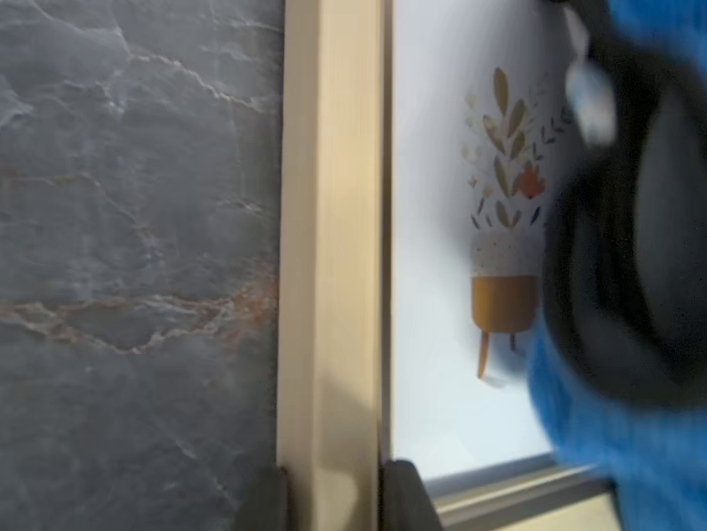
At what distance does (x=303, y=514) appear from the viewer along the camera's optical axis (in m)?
0.09

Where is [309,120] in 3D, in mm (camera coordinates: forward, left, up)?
(96, 10, 31)

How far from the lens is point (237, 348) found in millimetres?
99

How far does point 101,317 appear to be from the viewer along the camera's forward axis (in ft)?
0.28

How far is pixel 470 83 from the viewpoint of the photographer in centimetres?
13.1

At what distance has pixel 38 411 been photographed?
7.9cm

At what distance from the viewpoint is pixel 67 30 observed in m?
0.08

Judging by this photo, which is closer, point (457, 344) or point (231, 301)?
point (231, 301)

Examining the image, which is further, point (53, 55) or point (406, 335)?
point (406, 335)

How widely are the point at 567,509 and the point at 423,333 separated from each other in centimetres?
6.9

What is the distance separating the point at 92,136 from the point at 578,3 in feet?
0.41

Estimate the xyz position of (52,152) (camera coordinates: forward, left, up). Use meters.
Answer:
(0.081, 0.061, 0.022)

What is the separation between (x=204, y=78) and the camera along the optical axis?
9.6cm

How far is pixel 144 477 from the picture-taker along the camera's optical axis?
0.292ft

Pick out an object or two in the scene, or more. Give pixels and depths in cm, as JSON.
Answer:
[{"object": "bunched cloth", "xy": [694, 37], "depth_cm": 10.0}]

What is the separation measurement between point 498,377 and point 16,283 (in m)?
0.13

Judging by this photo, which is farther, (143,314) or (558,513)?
(558,513)

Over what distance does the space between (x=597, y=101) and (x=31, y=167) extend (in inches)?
5.26
